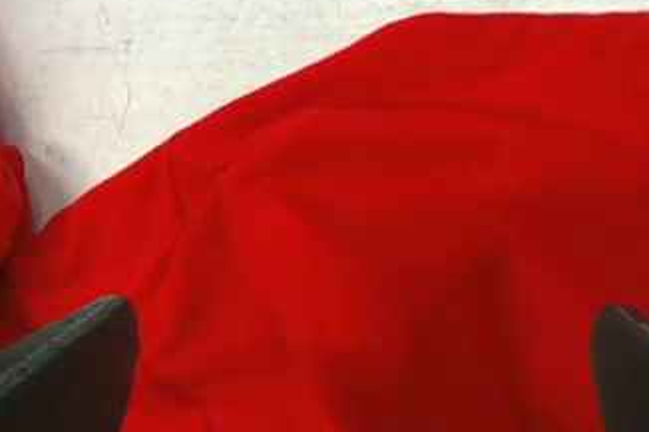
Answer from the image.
- Report the distance the red cloth @ (552, 180) lies ahead of the fingertips along the gripper's heading. Use inches.
= 2.4
- How far left or right should I steer the arm to line up with the red cloth @ (552, 180) in inches? Use signs: + is left.
= -1.9
